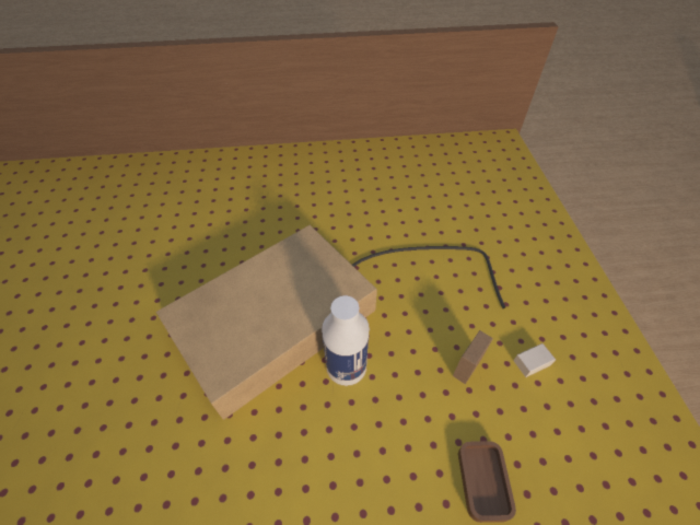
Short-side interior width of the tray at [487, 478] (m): 0.040
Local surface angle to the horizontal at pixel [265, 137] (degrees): 90
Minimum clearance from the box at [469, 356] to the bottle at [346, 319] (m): 0.114
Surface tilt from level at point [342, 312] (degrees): 1
